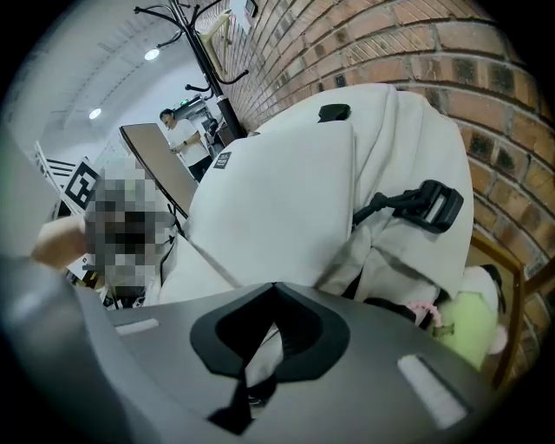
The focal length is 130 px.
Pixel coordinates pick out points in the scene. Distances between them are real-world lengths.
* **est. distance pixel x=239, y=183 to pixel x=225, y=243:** 7.0 cm
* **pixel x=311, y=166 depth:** 9.9 cm
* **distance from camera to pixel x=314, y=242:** 9.2 cm
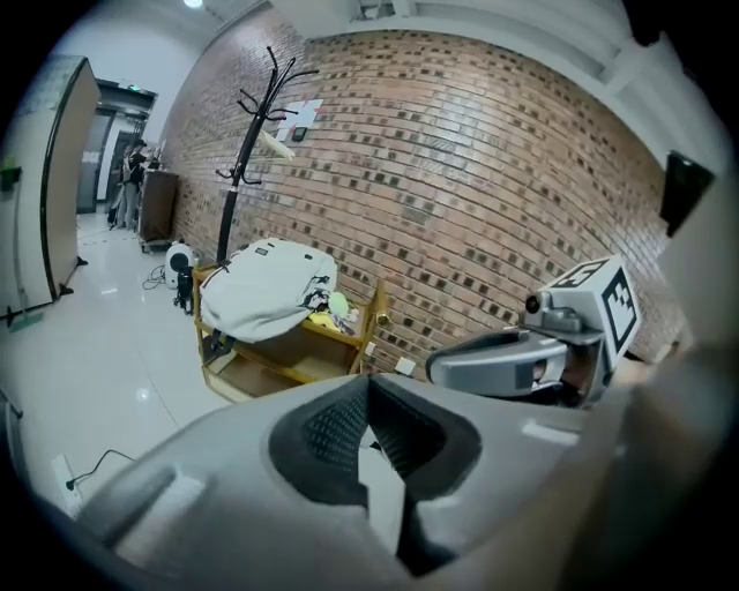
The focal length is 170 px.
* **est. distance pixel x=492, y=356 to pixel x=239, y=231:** 151.3 cm
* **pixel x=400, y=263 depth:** 79.1 cm
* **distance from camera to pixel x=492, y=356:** 9.9 cm
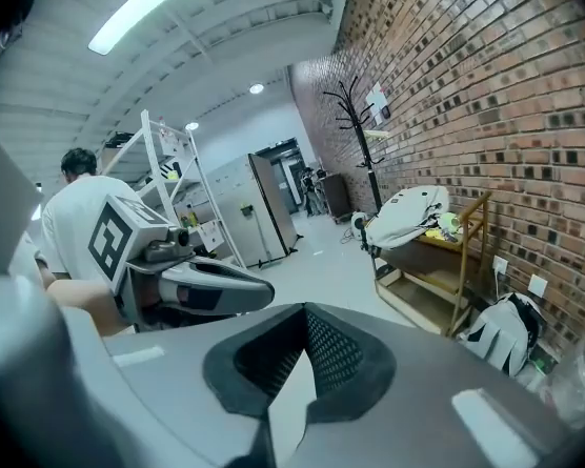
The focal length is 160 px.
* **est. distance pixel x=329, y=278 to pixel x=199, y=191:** 256.0 cm
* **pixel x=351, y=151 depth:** 210.4 cm
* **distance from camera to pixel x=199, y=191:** 257.4 cm
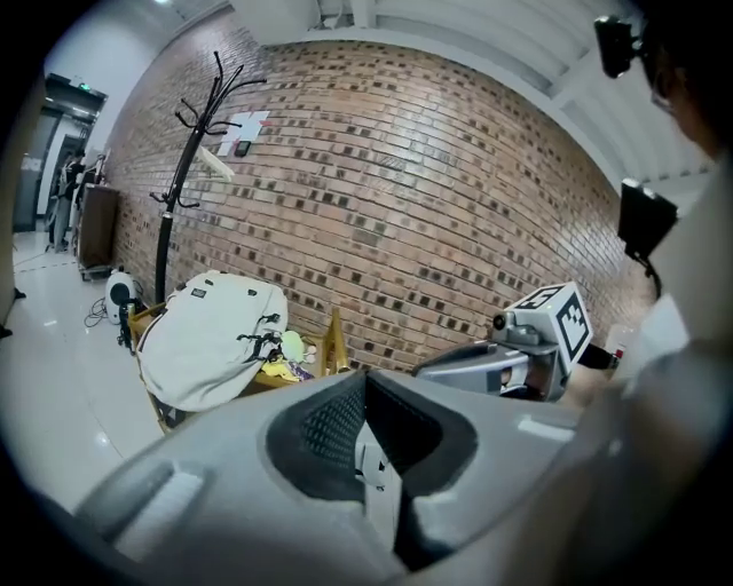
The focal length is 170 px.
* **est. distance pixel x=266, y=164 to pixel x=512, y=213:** 124.8 cm
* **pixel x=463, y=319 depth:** 75.7 cm
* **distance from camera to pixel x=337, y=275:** 75.6 cm
